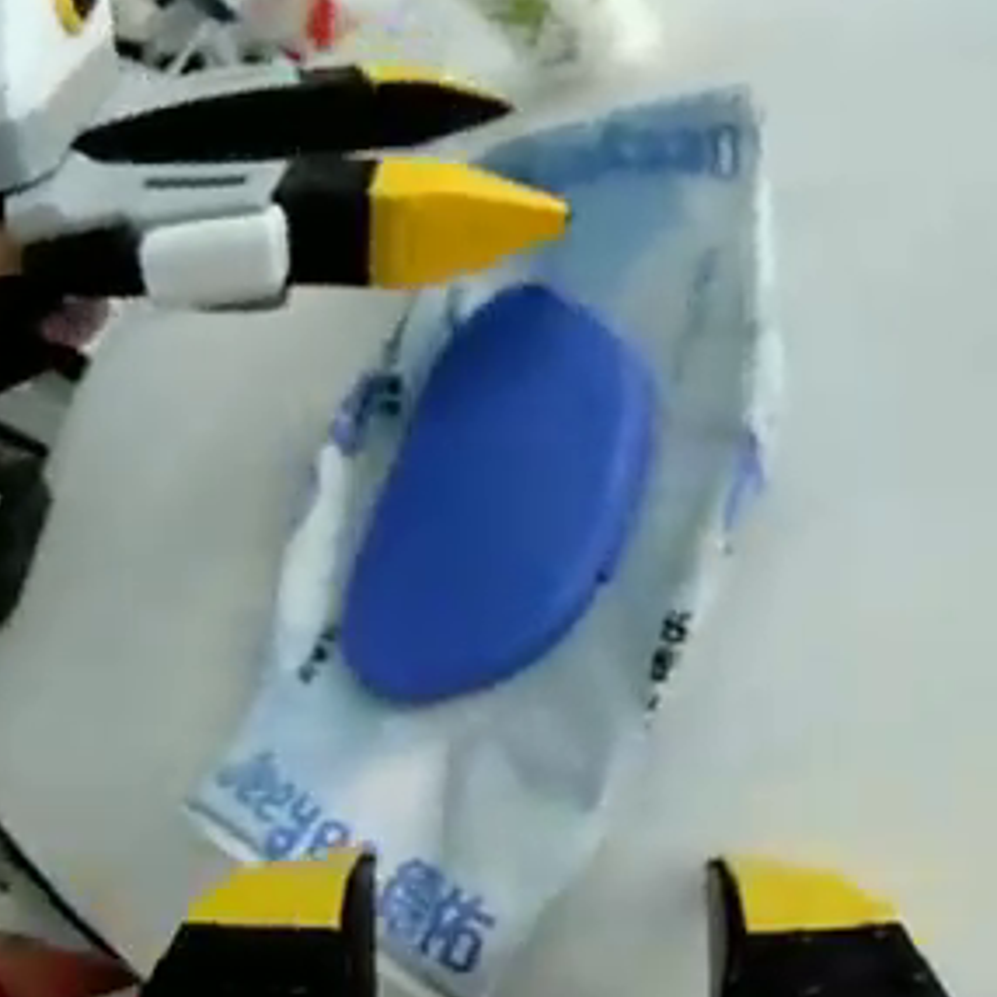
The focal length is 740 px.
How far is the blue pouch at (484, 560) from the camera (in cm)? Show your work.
Physical size ≈ 9.8 cm
Edge pixels: (426, 703), (589, 306)
Size in the image = √((589 − 426)² + (703 − 306)²) = 429 px
Distance = focal length × physical size / size in the image = 740 × 9.8 / 429 = 16.9 cm
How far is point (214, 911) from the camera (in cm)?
8.6
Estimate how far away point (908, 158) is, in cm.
15.4
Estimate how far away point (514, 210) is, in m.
0.147
